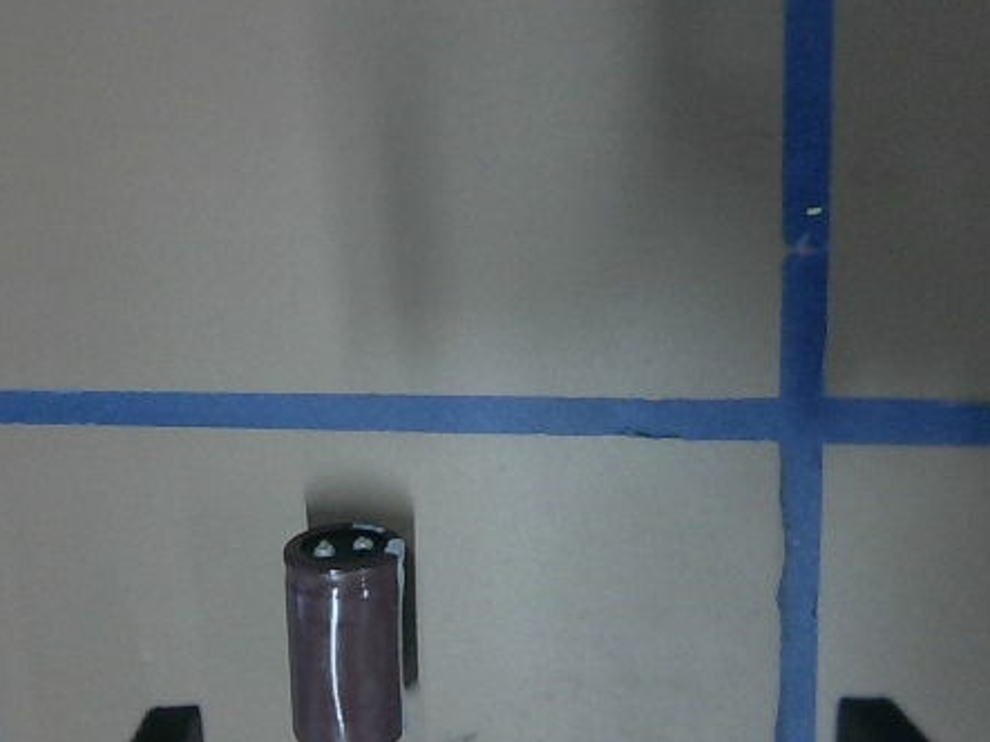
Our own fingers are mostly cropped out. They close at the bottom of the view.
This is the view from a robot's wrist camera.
Question: Estimate how far the capacitor sits to the left or right of the gripper tips.
Answer: Left by 33 mm.

Question: Along the direction of approach, how far does the capacitor lie ahead of the tips?
Answer: Around 85 mm.

